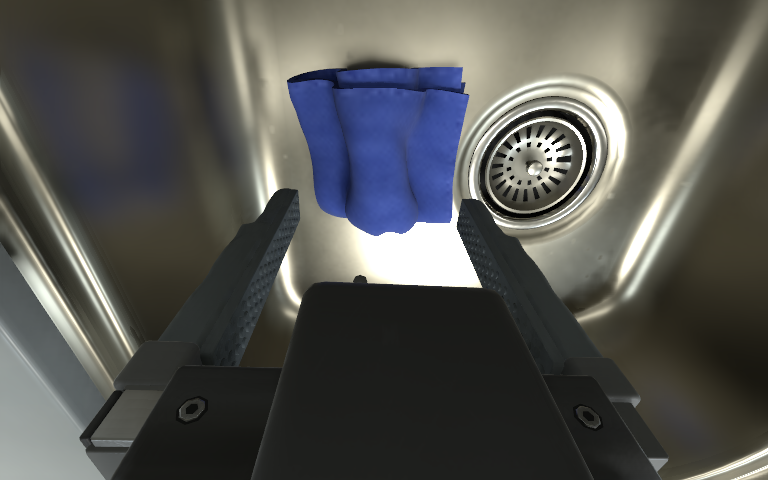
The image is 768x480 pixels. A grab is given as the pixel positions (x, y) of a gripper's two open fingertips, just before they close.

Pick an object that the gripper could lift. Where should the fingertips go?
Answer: [[330, 92], [476, 91]]

